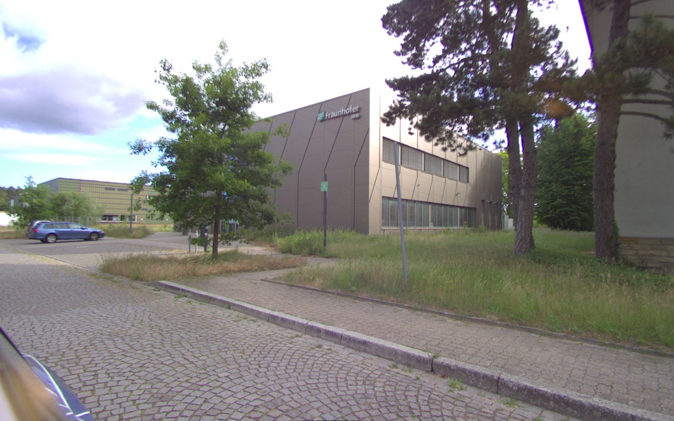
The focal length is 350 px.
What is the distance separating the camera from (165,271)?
895 cm

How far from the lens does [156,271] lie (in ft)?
30.0

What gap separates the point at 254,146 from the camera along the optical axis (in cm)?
1101

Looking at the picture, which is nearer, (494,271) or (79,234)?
(494,271)

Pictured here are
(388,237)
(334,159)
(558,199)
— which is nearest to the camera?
(388,237)

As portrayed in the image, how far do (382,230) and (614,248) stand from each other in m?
11.7

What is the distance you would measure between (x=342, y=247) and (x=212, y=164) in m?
6.36

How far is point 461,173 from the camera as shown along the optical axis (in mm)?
35190

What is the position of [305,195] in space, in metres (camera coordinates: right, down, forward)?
(-1.95, -1.00, 26.35)

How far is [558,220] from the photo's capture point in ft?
139

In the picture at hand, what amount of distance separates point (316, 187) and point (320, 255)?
11.0 metres

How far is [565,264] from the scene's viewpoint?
9335mm

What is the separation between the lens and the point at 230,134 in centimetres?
1189

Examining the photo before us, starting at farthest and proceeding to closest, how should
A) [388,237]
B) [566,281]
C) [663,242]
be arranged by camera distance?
[388,237], [663,242], [566,281]

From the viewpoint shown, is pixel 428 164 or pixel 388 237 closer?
pixel 388 237

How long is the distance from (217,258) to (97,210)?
71891mm

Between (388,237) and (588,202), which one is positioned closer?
(388,237)

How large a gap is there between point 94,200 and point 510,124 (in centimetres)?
7895

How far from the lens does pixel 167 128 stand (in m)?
10.3

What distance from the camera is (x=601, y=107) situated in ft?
23.3

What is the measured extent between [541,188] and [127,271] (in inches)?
530

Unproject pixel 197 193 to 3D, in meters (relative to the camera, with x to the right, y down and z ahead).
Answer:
(-4.26, -0.49, 11.15)

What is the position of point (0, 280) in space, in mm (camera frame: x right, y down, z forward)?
(-8204, 1721, 8662)
